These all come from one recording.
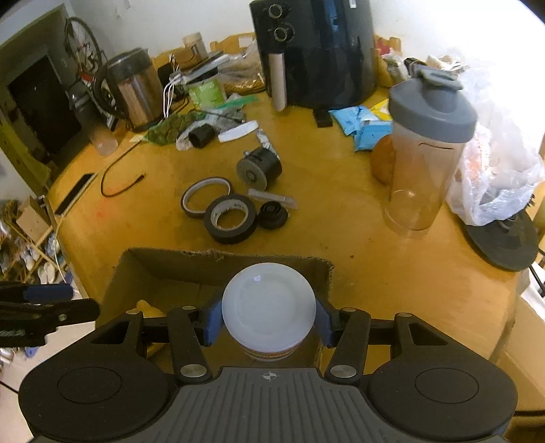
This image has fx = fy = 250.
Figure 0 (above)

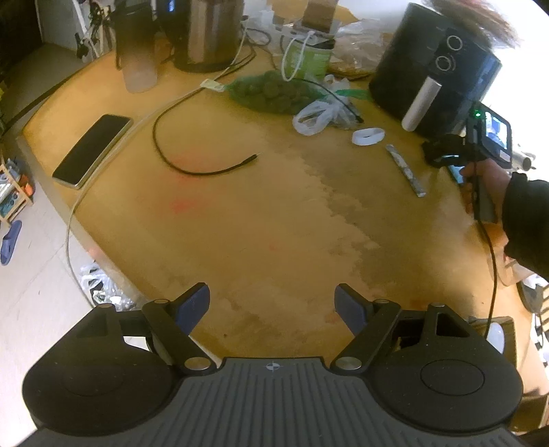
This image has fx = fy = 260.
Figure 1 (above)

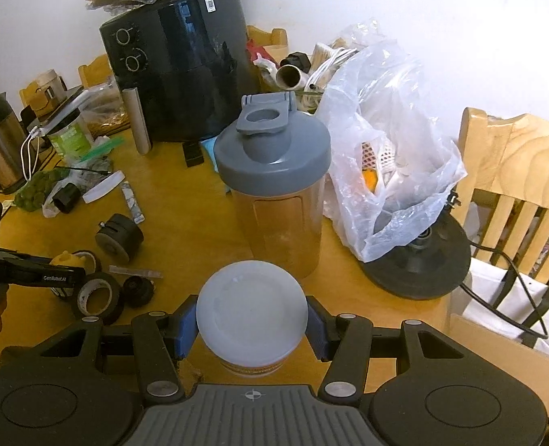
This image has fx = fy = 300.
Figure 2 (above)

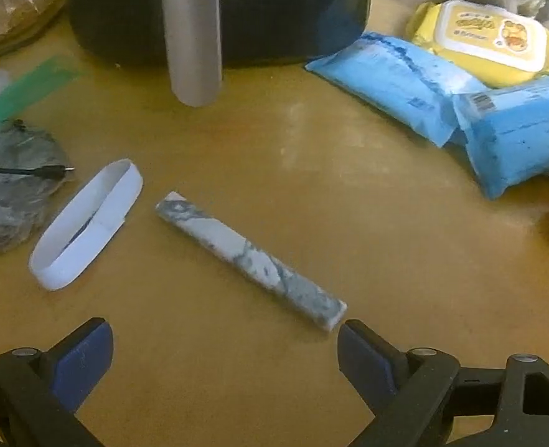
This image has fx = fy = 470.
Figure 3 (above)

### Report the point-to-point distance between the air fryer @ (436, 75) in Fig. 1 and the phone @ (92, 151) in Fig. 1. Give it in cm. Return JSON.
{"result_cm": 63.9}

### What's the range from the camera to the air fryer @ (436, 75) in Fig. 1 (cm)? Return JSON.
{"result_cm": 36.4}

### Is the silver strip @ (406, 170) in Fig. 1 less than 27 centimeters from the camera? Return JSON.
{"result": false}

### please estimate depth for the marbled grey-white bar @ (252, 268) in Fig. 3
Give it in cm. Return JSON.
{"result_cm": 23.5}

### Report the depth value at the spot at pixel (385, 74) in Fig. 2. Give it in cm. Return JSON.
{"result_cm": 34.6}

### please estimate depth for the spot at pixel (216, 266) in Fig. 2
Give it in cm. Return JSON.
{"result_cm": 36.4}

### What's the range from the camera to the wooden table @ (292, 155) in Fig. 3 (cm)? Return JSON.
{"result_cm": 29.4}

